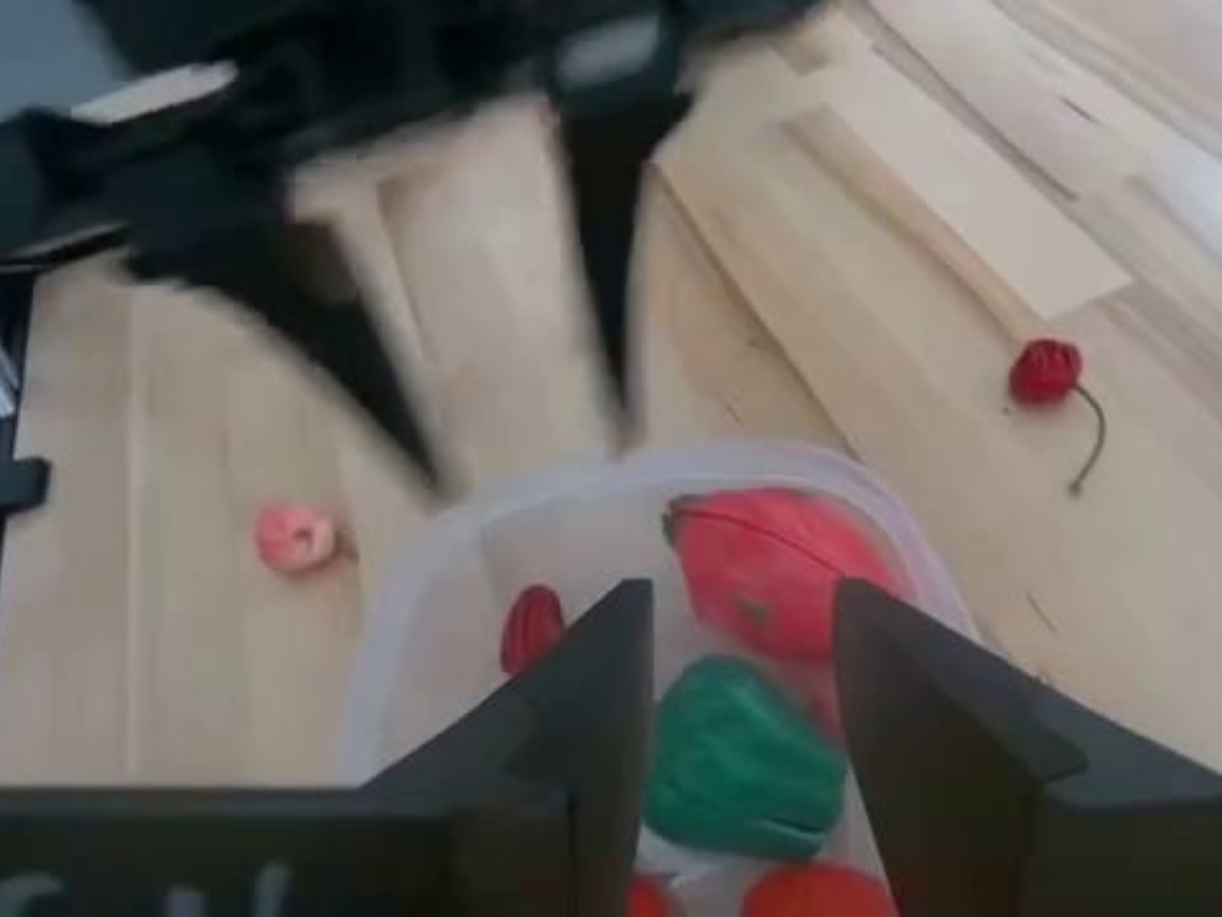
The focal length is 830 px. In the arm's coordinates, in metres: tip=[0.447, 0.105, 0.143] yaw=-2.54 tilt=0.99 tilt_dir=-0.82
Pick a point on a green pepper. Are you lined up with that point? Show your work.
Green pepper: pixel (747, 773)
Where the gripper would land if it went straight down: (828, 806)
Gap right in the picture ≈ -0.018 m
Gap up in the picture ≈ 0.005 m
Picture right, in the arm's axes = (cos(yaw), sin(yaw)) = (cos(-2.54), sin(-2.54)) = (-0.824, -0.566)
Picture up, in the arm's axes = (-sin(yaw), cos(yaw)) = (0.566, -0.824)
Move = gap right × picture right + gap up × picture up = -0.018 × (-0.824, -0.566) + 0.005 × (0.566, -0.824) = (0.018, 0.006) m
New position = tip + move = (0.447, 0.105) + (0.018, 0.006) = (0.465, 0.111) m
Distance to move = √(0.018² + 0.006²) = 0.019 m
Lined up (within 0.02 m)? 0.019 < 0.02, so yes
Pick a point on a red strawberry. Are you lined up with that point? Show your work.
Red strawberry: pixel (525, 627)
Where the gripper would land if it went straight down: (828, 806)
Gap right in the picture ≈ -0.089 m
Gap up in the picture ≈ 0.058 m
Picture right, in the arm's axes = (cos(yaw), sin(yaw)) = (cos(-2.54), sin(-2.54)) = (-0.824, -0.566)
Picture up, in the arm's axes = (-sin(yaw), cos(yaw)) = (0.566, -0.824)
Move = gap right × picture right + gap up × picture up = -0.089 × (-0.824, -0.566) + 0.058 × (0.566, -0.824) = (0.106, 0.003) m
New position = tip + move = (0.447, 0.105) + (0.106, 0.003) = (0.553, 0.108) m
Distance to move = √(0.106² + 0.003²) = 0.106 m
Lined up (within 0.02 m)? 0.106 ≥ 0.02, so no
